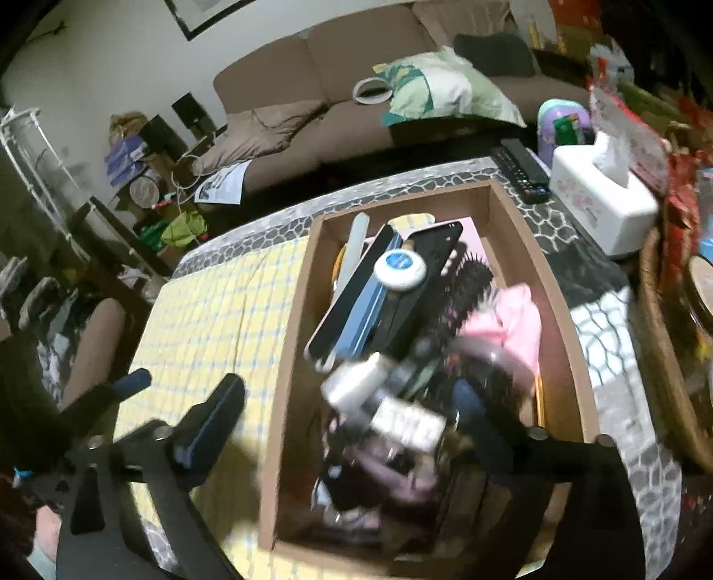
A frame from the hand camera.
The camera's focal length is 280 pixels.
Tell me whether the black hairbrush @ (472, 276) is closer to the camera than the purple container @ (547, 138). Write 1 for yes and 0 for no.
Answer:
1
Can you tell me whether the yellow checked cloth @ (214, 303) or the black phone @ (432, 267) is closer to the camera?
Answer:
the black phone
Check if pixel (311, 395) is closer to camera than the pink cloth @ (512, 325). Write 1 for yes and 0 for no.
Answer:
0
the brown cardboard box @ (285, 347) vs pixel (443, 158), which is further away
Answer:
pixel (443, 158)
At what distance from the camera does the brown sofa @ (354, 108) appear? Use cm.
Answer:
approx. 92.8 centimeters
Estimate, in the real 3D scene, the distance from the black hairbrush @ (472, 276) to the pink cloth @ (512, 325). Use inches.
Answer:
approx. 2.1 inches
